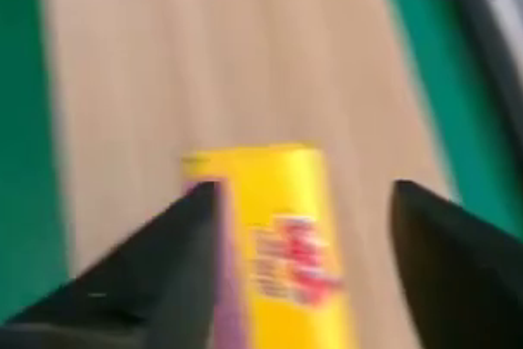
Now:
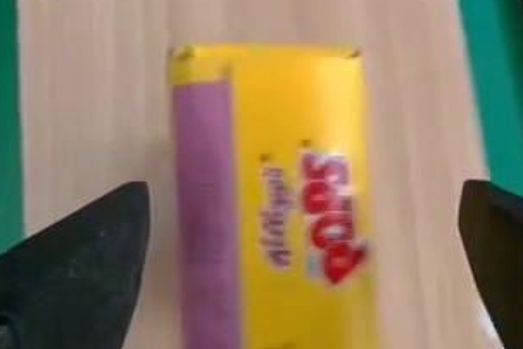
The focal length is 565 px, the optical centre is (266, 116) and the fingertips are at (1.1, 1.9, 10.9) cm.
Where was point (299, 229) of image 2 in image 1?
[284, 271]
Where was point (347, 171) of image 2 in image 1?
[315, 228]
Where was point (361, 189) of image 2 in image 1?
[328, 240]
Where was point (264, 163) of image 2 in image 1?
[256, 226]
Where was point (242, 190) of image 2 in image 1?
[241, 246]
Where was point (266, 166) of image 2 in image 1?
[257, 229]
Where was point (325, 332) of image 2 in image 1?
[311, 342]
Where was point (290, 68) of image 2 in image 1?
[269, 160]
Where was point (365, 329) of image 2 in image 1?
[340, 338]
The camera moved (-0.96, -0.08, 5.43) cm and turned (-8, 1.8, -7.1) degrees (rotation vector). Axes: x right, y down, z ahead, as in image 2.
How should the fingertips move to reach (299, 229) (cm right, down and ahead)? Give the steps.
Match in image 1: (284, 271)
Lens distortion: small
With the camera's turn undone = (284, 271) rotated by (8, -1.8, 7.1) degrees = (252, 189)
Parallax in x = 252 − 299 = -47 px
Pixels from centre = 252 − 266 = -14 px
Depth = (focal length × move right − pixels from centre × move ahead) / parallax = (565 × (-0.96) − (-14) × 5.43) / (-47) = (-542.4 − (-76.02)) / (-47) = -466.38 / (-47) = 9.9 cm
Right of the camera = (x − centre x) × depth / focal length = (299 − 266) × 9.9 / 565 = 0.6 cm
Down from the camera = (y − centre y) × depth / focal length = (229 − 116) × 9.9 / 565 = 2.0 cm
Offset = (right, down, depth) − fingertips = (0.6, 2.0, 9.9) − (1.1, 1.9, 10.9) = (-0.5, 0.1, -1.0) cm
Between the fingers? yes
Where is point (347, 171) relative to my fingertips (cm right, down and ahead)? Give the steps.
Match in image 1: (315, 228)
Lens distortion: small
With the camera's turn undone = (315, 228) rotated by (8, -1.8, 7.1) degrees = (287, 152)
Parallax in x = 287 − 347 = -60 px
Pixels from centre = 287 − 266 = 21 px
Depth = (focal length × move right − pixels from centre × move ahead) / parallax = (565 × (-0.96) − 21 × 5.43) / (-60) = (-542.4 − 114.03) / (-60) = -656.43 / (-60) = 10.9 cm
Right of the camera = (x − centre x) × depth / focal length = (347 − 266) × 10.9 / 565 = 1.6 cm
Down from the camera = (y − centre y) × depth / focal length = (171 − 116) × 10.9 / 565 = 1.1 cm
Offset = (right, down, depth) − fingertips = (1.6, 1.1, 10.9) − (1.1, 1.9, 10.9) = (0.5, -0.8, 0.0) cm
Between the fingers? yes
